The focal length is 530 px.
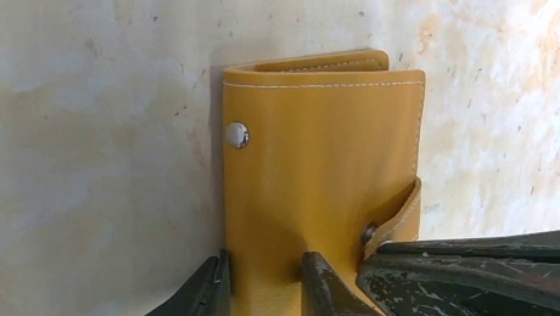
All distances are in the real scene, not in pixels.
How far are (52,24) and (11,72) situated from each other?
1.3cm

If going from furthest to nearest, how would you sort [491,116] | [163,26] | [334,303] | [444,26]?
[491,116] > [444,26] > [163,26] > [334,303]

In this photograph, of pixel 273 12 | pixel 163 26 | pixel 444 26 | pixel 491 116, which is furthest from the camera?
pixel 491 116

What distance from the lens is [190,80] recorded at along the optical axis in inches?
5.25

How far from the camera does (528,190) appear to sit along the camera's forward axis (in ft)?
1.02

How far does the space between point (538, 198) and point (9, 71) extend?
0.31m

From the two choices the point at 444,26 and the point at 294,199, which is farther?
the point at 444,26

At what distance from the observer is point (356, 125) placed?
0.493 feet

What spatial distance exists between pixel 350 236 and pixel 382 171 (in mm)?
22

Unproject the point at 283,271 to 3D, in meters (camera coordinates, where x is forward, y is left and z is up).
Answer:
(0.146, -0.001, -0.032)

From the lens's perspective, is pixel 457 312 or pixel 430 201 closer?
pixel 457 312

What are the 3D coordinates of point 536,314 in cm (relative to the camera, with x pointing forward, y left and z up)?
(11.2, -5.5, -3.4)

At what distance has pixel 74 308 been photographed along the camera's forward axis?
12.2 centimetres

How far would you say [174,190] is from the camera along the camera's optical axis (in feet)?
0.45

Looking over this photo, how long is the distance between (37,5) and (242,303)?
91 mm

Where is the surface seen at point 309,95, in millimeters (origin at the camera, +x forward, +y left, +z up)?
(137, -8, 16)

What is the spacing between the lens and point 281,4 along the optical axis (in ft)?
0.49

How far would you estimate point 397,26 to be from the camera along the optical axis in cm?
19.0

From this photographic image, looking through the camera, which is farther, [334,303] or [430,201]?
[430,201]

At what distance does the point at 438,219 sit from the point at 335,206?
0.350ft

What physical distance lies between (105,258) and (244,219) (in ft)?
0.12

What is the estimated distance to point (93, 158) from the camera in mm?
118

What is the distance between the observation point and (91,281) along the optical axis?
12.4 centimetres
